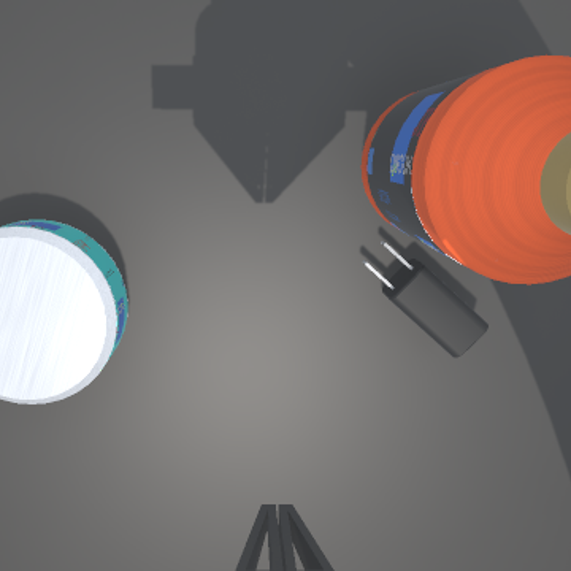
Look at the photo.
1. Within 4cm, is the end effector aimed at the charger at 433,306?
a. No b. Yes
a. No
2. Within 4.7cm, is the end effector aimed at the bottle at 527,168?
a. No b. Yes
a. No
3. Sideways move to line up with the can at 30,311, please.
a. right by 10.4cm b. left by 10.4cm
b. left by 10.4cm
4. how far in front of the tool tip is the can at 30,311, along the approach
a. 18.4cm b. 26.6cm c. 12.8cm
c. 12.8cm
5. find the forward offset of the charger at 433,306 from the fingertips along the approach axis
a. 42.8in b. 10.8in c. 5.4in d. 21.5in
c. 5.4in
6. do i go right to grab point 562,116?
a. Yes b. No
a. Yes
